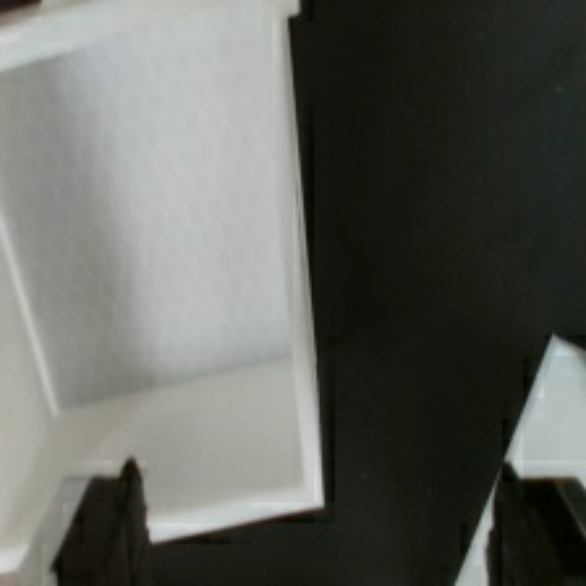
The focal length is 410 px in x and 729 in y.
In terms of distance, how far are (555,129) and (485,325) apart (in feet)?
0.143

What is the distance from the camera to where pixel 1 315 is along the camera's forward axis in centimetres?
13.8

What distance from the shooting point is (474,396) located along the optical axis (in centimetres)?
16.1

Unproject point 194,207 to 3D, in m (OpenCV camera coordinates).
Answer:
(-0.035, -0.015, 0.140)

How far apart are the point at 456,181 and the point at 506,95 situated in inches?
0.81

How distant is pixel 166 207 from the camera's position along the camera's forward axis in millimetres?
140

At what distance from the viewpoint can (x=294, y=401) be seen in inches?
5.60

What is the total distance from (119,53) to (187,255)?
0.041 m

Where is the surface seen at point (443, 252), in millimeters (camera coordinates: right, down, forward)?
(51, -7, 145)

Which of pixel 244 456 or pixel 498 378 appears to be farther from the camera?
pixel 498 378

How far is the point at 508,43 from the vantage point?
0.127 meters

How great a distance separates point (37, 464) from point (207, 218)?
3.05 inches

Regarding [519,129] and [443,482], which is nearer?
[519,129]

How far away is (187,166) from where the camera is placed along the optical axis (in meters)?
0.136

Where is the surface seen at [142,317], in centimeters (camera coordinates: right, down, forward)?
(-5.6, 0.6, 15.0)

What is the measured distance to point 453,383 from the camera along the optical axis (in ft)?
0.523

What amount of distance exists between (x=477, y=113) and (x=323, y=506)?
105 millimetres

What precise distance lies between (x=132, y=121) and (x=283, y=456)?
3.02 inches

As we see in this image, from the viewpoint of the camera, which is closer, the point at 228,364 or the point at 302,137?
the point at 302,137

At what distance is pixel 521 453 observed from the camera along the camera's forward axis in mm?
168

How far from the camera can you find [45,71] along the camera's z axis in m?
0.128
